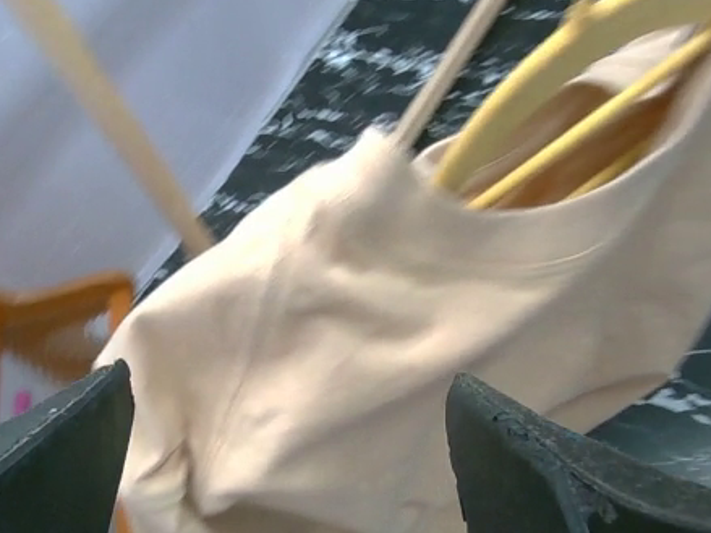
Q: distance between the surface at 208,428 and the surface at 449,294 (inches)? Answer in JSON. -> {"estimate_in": 3.9}
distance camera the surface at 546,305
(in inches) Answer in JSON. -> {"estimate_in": 9.5}
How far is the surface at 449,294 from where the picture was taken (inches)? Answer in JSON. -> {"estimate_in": 8.9}
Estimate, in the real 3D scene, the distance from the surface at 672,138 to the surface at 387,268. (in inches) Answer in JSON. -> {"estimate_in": 4.6}
